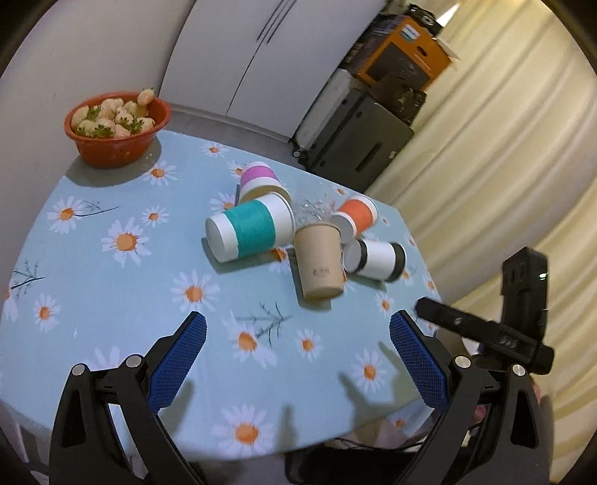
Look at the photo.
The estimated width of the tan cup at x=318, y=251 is 6 cm.
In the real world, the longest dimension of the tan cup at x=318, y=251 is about 10 cm.
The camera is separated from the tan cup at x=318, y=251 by 29 cm.
